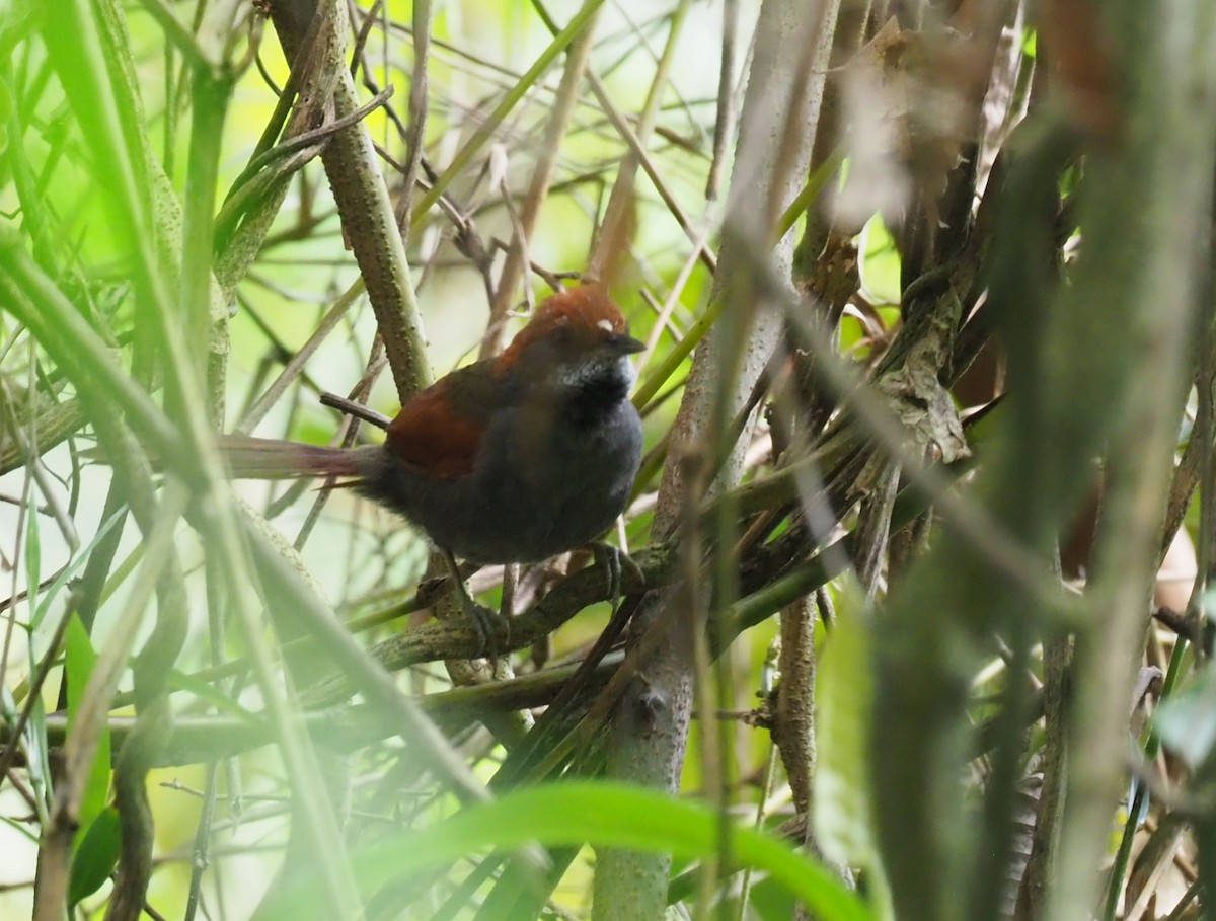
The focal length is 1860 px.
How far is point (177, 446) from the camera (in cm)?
28.5
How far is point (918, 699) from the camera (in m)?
0.261
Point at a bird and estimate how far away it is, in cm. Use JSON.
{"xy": [498, 440], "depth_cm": 57.0}
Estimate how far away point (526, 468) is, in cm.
54.9
